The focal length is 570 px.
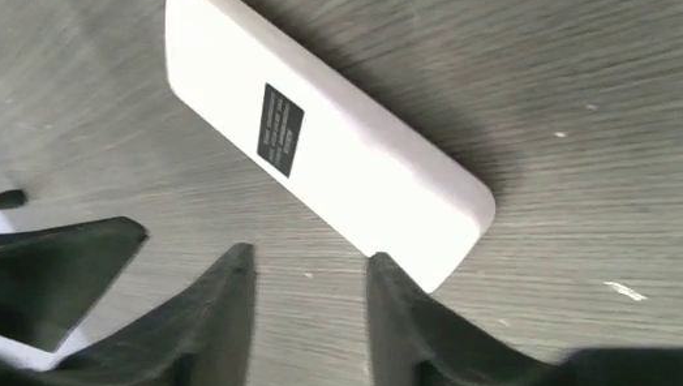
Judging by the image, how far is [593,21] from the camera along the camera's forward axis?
13.2 centimetres

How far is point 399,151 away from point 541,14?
0.054 meters

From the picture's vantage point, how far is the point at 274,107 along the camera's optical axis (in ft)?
0.619

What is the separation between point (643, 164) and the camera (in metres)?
0.142

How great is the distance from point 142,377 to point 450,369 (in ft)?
0.119

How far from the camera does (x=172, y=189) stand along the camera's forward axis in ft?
1.034

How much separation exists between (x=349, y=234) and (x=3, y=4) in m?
0.278

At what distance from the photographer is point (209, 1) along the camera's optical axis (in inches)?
7.36

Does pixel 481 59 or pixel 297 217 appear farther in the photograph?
pixel 297 217

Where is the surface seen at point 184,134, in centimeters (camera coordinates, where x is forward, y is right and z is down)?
(27.6, -7.8, -2.9)

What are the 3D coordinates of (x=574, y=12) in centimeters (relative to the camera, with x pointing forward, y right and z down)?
(13.3, 5.4, -4.2)

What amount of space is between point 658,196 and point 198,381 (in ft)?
0.400

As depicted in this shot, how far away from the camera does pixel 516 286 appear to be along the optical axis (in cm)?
18.9

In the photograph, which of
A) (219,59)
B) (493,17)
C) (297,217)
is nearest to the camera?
(493,17)

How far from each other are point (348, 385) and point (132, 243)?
0.145 m

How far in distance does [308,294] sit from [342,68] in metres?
0.130

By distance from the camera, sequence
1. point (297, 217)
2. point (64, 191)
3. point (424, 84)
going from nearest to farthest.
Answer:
point (424, 84)
point (297, 217)
point (64, 191)

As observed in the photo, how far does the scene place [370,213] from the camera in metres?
0.186

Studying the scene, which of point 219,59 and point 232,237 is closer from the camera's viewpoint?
point 219,59

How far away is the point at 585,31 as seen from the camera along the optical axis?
13.4 cm

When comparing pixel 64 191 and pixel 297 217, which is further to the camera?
pixel 64 191

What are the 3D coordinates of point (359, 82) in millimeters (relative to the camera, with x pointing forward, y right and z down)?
(187, 6, -36)

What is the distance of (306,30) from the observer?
18.9 centimetres
